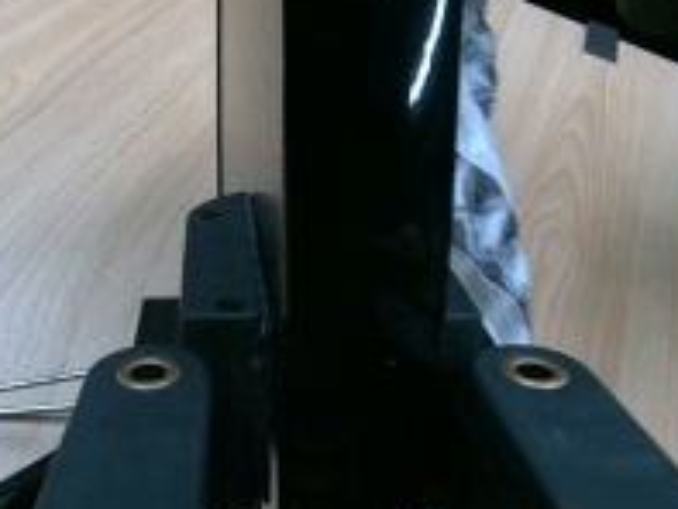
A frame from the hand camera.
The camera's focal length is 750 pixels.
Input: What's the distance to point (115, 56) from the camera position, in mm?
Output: 343 millimeters
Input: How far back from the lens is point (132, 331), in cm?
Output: 23.7 centimeters
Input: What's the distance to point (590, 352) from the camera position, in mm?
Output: 295 millimeters
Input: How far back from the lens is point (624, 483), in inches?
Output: 2.5 inches
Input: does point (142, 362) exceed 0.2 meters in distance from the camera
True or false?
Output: false
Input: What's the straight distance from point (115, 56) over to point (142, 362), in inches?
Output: 11.8 inches
